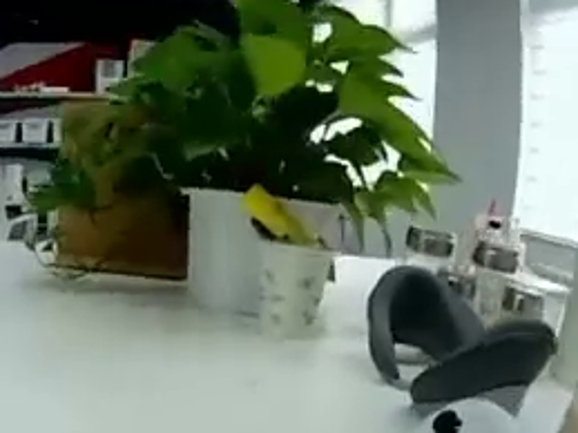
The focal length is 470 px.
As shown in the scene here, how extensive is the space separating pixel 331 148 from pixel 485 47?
7.080 feet

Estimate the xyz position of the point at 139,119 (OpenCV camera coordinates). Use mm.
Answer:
(-153, -109, 480)

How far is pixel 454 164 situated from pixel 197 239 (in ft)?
7.132

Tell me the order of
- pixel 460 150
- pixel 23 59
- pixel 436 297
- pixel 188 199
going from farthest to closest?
pixel 23 59 > pixel 460 150 > pixel 188 199 > pixel 436 297

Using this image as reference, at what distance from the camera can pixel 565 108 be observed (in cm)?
180.2

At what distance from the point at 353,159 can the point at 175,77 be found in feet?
0.640

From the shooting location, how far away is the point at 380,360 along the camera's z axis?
0.363 metres

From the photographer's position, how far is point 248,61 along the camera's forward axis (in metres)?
0.400

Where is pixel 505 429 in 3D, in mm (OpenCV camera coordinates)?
(102, 87, 181)

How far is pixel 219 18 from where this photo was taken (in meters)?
4.951

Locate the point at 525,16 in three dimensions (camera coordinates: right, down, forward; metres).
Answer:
(1.182, -1.038, 1.963)

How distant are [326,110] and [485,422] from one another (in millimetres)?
321

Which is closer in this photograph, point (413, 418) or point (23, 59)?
point (413, 418)

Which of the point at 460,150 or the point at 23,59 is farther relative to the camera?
the point at 23,59

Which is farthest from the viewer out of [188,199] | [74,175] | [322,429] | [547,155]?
[547,155]

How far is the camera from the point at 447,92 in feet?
8.098

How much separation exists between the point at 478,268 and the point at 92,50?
5227mm

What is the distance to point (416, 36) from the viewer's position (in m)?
2.818

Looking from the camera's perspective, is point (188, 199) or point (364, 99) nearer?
point (364, 99)

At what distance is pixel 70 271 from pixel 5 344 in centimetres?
30.5

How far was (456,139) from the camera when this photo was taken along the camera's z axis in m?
2.397

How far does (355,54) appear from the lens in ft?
1.409

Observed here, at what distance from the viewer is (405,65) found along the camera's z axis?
9.624 feet
